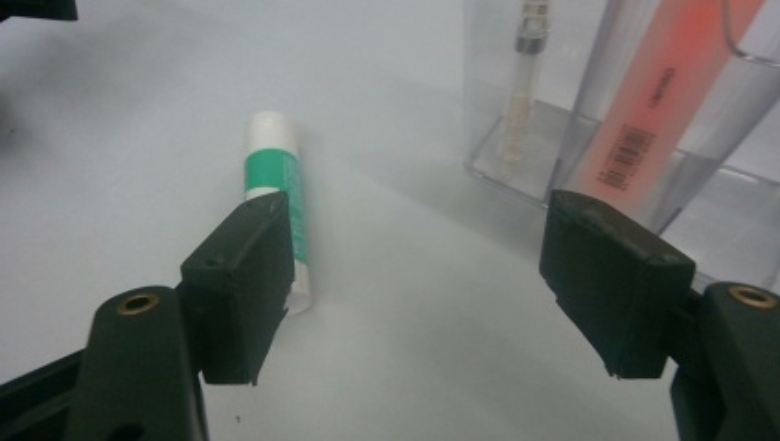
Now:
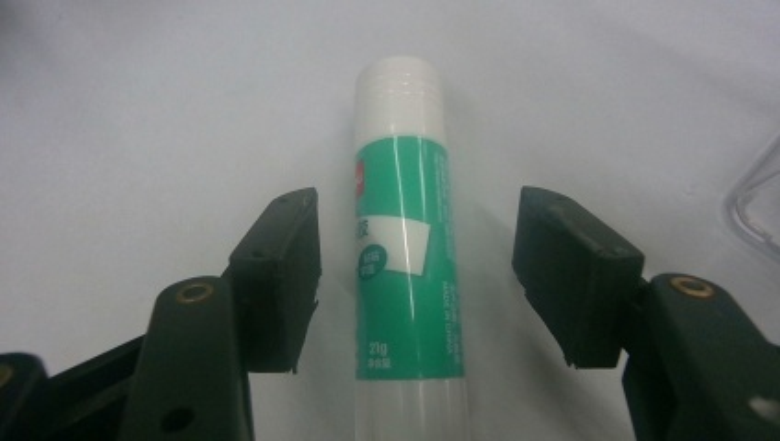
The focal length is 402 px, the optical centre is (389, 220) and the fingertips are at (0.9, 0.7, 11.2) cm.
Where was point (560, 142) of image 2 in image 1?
[375, 147]
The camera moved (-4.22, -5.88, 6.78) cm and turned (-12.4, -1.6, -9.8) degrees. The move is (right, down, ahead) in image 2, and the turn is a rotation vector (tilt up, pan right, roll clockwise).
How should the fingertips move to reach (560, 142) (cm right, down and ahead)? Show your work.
In image 1: (375, 147)
Lens distortion: small
Without the rotation = (375, 147) rotated by (12.4, 1.6, 9.8) degrees = (407, 52)
Disparity in x = 407 - 560 = -153 px
Pixels from centre = 407 - 389 = 18 px
Depth = (focal length * move right - pixels from centre * move ahead) / disparity = (402 * (-4.22) - 18 * 6.78) / (-153) = (-1696.44 - 122.04) / (-153) = -1818.48 / (-153) = 11.9 cm
Right of the camera = (x - centre x) * depth / focal length = (560 - 389) * 11.9 / 402 = 5.1 cm
Down from the camera = (y - centre y) * depth / focal length = (142 - 220) * 11.9 / 402 = -2.3 cm
Offset = (right, down, depth) - fingertips = (5.1, -2.3, 11.9) - (0.9, 0.7, 11.2) = (4.2, -3.0, 0.7) cm
Would closing now pinch that exact spot? no
